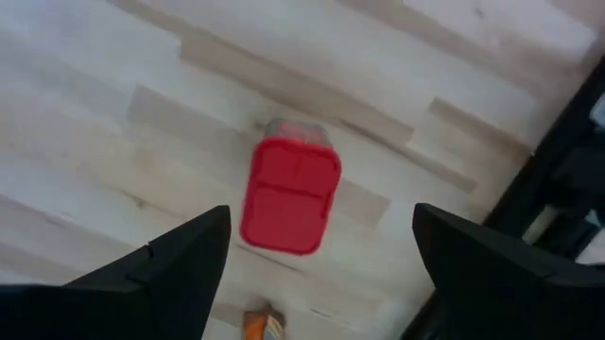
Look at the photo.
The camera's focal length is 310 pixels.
What is the forward (approach-axis) distance from the jaw tips to the red-lidded jar @ (290, 195) in centimeters? A rough figure will do. Answer in JSON.
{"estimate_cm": 6}
Tell me which way, left or right, the TCP should go for the red-lidded jar @ (290, 195). Answer in JSON.
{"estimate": "left"}
